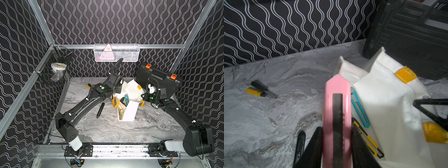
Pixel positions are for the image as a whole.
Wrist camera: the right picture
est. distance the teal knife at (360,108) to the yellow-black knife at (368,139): 10.4 cm
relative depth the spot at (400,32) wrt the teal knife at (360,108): -8.2 cm
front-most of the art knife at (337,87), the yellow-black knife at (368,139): the art knife
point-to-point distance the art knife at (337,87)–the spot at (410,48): 38.5 cm
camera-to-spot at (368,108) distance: 37.0 cm
